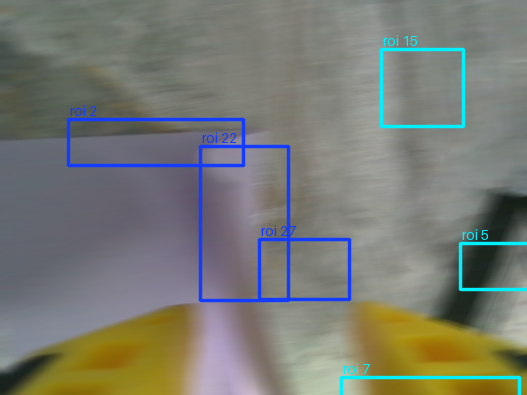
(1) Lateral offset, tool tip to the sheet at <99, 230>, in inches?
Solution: My estimate is 2.2 inches to the left.
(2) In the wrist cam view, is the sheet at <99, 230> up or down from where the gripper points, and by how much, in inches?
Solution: Go 0.7 inches up.
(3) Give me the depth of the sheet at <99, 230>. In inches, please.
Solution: Roughly 4.0 inches from the viewpoint.
